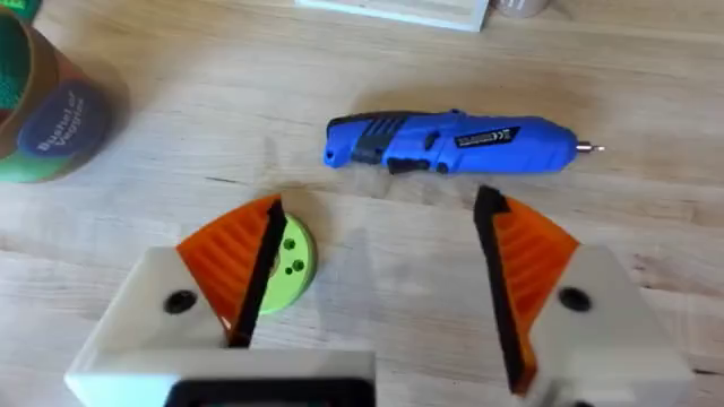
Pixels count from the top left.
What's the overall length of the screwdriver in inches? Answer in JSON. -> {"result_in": 7.9}
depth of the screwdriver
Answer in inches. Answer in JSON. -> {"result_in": 12.8}
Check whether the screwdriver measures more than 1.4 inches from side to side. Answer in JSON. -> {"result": true}
